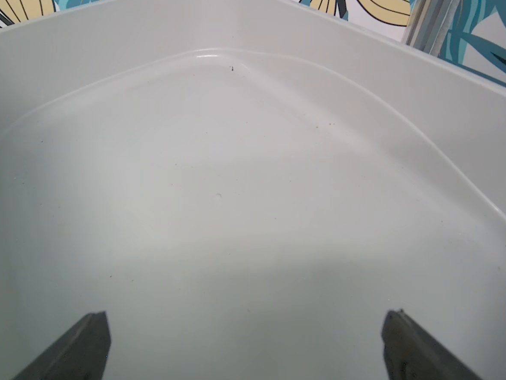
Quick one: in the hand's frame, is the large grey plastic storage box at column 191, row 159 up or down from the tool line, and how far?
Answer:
down: 3.4 centimetres
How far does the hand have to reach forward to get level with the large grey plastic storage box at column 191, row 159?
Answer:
18.6 centimetres
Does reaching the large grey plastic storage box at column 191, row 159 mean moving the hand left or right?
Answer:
left
